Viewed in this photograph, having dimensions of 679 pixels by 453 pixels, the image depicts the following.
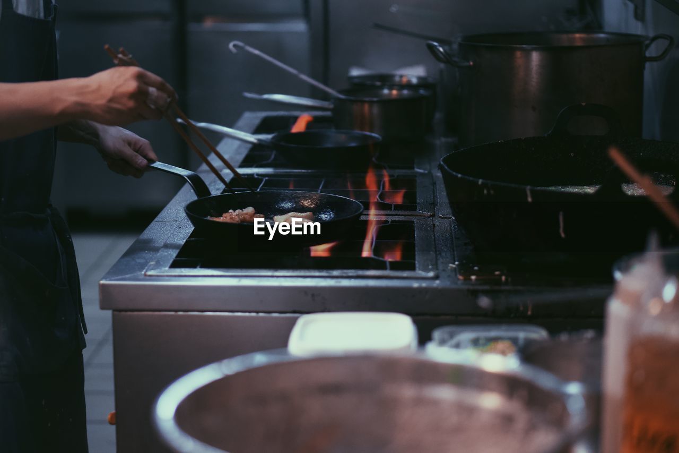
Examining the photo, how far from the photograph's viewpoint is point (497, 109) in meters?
1.87

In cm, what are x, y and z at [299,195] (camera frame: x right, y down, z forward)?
(-8, -6, 166)

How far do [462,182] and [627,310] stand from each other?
0.62m

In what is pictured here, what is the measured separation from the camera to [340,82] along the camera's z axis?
3.54m

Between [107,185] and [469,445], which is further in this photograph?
[107,185]

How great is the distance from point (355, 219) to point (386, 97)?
3.61 ft

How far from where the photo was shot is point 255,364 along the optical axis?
29.4 inches

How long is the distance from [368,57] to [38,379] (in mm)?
2265

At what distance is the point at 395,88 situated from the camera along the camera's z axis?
258 centimetres

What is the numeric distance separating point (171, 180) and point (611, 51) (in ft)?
10.2

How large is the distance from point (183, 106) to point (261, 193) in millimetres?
2881

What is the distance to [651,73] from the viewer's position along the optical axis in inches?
90.0

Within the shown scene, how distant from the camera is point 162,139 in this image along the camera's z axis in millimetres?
4363

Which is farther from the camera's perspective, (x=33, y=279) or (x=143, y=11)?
(x=143, y=11)

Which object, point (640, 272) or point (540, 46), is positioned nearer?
point (640, 272)

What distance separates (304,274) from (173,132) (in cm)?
317

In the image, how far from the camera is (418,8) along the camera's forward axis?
3.50m

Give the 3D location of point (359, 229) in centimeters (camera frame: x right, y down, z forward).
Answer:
(4, 1, 159)

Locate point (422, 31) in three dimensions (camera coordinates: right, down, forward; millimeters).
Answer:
(356, -835, 3504)

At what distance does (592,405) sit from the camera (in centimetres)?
78

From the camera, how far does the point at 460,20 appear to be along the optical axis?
3.50 metres

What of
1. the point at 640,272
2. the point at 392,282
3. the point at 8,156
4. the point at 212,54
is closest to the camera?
the point at 640,272

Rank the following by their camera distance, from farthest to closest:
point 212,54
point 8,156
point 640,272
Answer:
point 212,54, point 8,156, point 640,272
